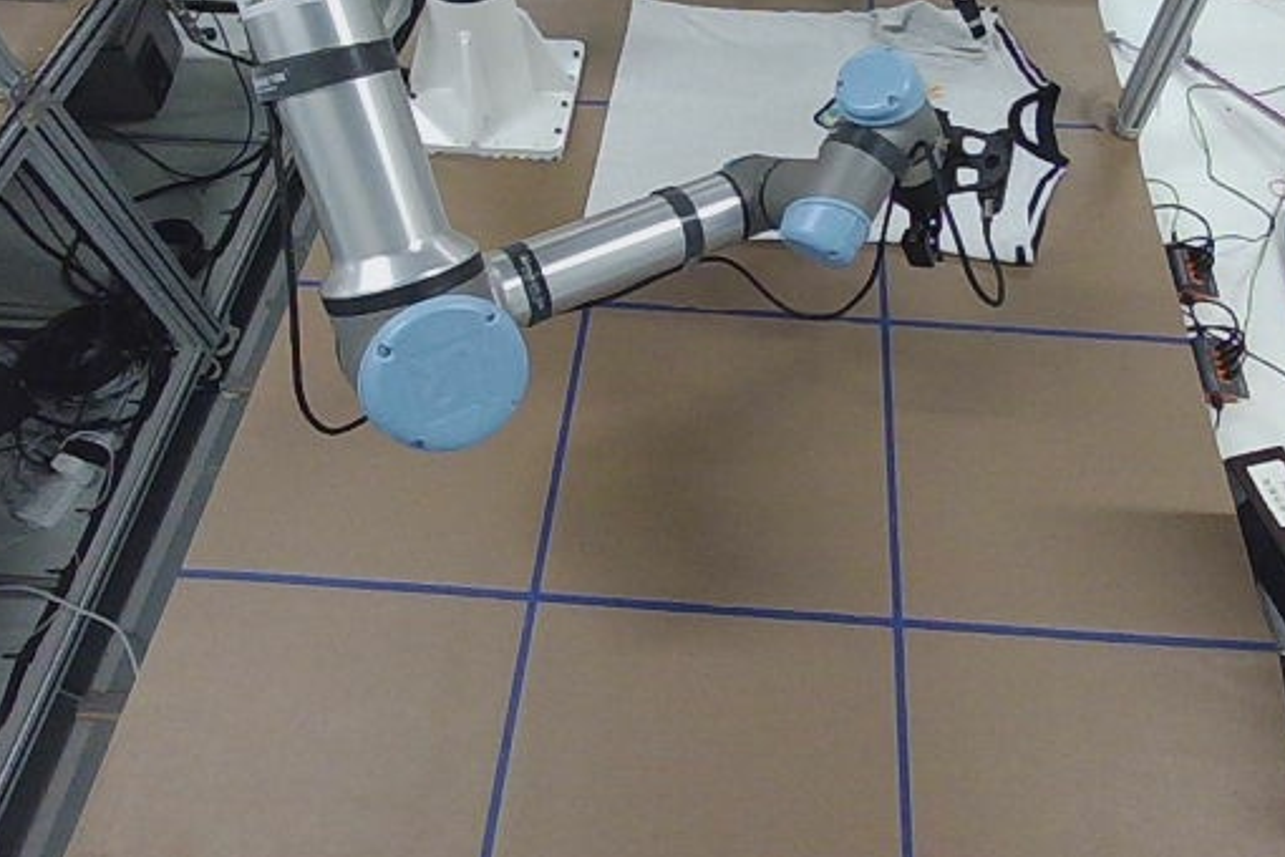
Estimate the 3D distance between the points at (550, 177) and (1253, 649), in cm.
107.1
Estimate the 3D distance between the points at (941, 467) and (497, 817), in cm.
61.2
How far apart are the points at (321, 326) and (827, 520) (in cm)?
70.5
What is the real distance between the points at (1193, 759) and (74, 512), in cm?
199.1
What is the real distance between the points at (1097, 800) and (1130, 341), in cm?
57.2
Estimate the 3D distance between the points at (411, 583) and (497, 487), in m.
0.141
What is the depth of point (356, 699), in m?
0.961
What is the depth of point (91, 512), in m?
1.858
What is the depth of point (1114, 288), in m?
1.272
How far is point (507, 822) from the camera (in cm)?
89.8
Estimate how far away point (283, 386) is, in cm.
117.8
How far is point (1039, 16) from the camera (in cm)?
162.6
